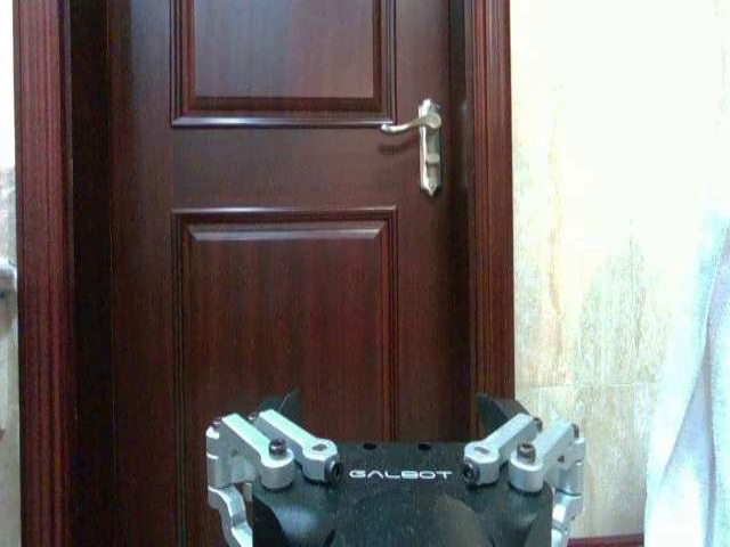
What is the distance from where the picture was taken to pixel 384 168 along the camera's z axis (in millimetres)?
763

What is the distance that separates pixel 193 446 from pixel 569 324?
0.75 m

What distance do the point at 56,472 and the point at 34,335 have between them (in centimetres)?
17.1

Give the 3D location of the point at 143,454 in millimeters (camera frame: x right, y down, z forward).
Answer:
(-452, 267, 728)

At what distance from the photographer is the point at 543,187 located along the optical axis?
26.79 inches

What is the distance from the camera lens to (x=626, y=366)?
2.237 ft

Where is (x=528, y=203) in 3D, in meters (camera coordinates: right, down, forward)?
(0.288, -0.098, 0.678)

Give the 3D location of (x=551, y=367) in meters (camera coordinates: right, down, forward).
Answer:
(0.329, 0.127, 0.675)

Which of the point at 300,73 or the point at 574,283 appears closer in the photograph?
the point at 574,283

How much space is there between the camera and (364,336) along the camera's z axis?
75.9cm

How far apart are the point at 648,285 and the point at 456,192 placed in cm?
37.6

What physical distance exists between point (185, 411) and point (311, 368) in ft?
0.85

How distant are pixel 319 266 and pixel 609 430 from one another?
1.946 feet

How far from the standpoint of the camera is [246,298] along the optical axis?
0.74m

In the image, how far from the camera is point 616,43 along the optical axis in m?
0.69

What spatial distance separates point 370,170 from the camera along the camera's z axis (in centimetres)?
76.2

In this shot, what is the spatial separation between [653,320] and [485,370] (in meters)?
0.33

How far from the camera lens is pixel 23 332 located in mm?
590

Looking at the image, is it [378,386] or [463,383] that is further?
[378,386]

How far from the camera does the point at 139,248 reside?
0.73 m
